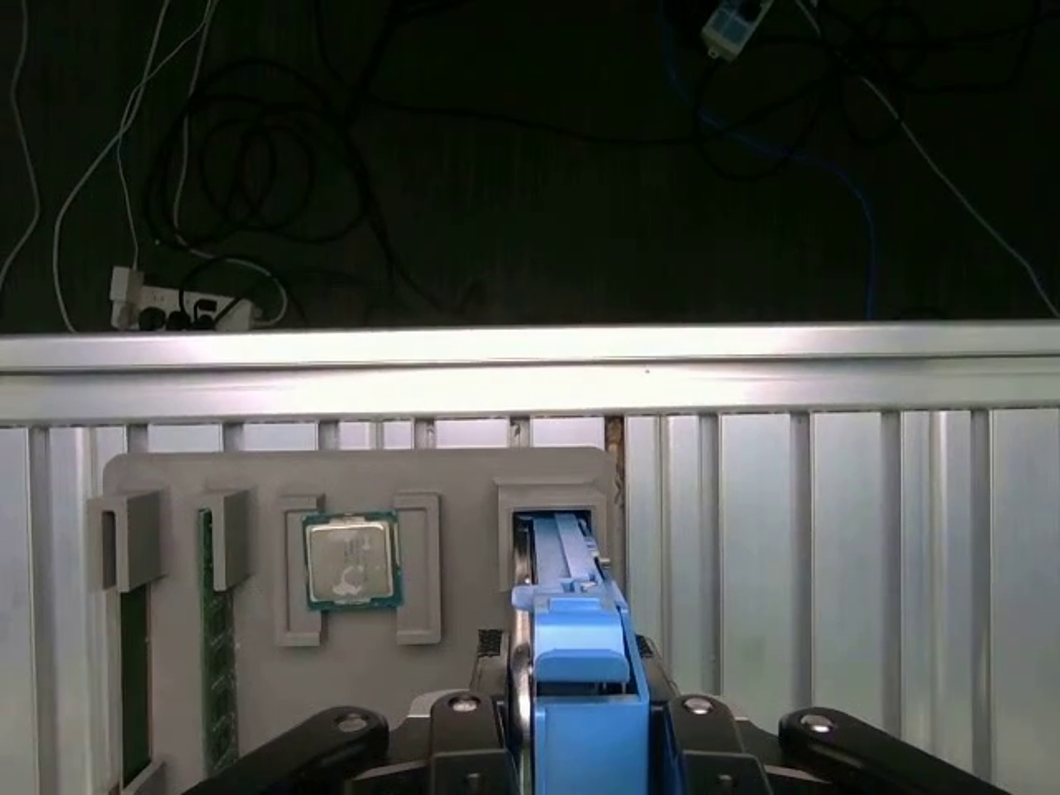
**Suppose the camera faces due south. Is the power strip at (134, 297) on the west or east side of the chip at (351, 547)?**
east

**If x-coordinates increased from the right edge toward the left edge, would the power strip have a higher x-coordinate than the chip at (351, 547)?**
yes

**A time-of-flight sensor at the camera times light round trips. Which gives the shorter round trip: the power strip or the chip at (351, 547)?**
the chip

